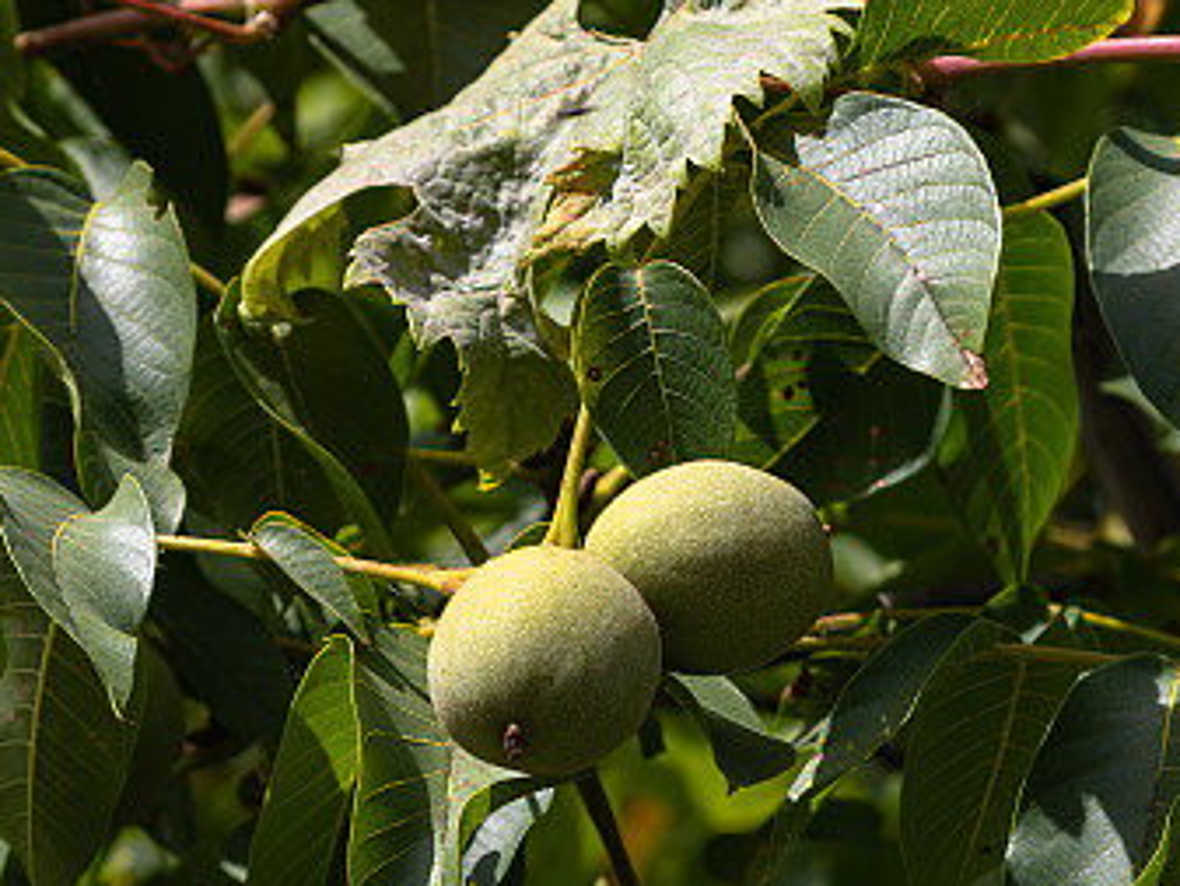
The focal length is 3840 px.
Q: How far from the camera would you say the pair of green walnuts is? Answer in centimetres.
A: around 70.9 cm
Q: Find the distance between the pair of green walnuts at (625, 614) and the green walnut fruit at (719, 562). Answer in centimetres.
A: around 2.5 cm
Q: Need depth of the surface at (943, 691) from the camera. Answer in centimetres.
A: around 78.9 cm
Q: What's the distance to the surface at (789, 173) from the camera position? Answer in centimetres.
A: around 76.6 cm
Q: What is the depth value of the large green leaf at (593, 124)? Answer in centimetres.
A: around 76.8 cm
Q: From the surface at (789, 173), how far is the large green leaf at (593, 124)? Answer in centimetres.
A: around 4.1 cm
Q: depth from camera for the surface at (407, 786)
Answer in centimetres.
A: around 73.2 cm
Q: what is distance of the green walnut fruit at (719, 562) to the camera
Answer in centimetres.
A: around 72.3 cm
